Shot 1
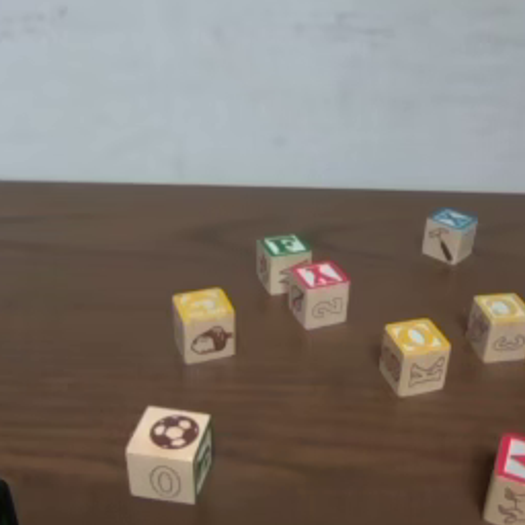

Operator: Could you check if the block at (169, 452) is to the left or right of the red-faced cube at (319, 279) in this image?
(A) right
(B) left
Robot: B
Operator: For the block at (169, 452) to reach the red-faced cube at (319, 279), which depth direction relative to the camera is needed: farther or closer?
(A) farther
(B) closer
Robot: A
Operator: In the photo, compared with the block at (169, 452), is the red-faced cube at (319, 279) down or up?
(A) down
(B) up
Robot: B
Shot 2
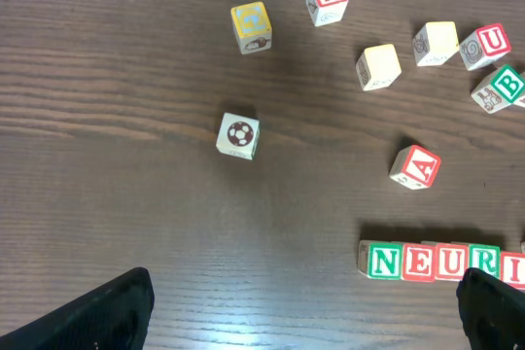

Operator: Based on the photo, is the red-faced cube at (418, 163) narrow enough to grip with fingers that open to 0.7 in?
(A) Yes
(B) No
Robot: B
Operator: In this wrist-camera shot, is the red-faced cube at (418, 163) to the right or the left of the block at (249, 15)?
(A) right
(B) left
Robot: A
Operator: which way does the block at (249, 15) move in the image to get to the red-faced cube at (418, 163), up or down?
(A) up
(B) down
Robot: B
